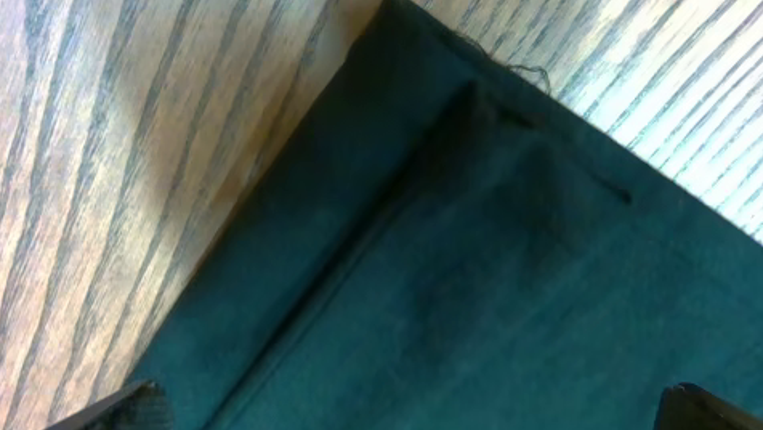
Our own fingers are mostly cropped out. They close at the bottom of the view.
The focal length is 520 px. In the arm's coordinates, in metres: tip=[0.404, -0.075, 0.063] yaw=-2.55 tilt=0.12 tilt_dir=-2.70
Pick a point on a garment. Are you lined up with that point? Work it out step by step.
Garment: at (465, 286)
Spot straight below the gripper: (386, 237)
Gap right in the picture ~ 0.025 m
Gap up in the picture ~ -0.020 m
Picture right, in the arm's axes = (cos(yaw), sin(yaw)) = (cos(-2.55), sin(-2.55)) = (-0.830, -0.558)
Picture up, in the arm's axes = (-sin(yaw), cos(yaw)) = (0.558, -0.830)
Move = gap right * picture right + gap up * picture up = 0.025 * (-0.830, -0.558) + (-0.020) * (0.558, -0.830) = (-0.032, 0.003) m
Target = tip + move = (0.404, -0.075) + (-0.032, 0.003) = (0.372, -0.072) m
Length of the move = sqrt((-0.032)**2 + 0.003**2) = 0.032 m
Lined up (within 0.02 m)? 0.032 >= 0.02, so no
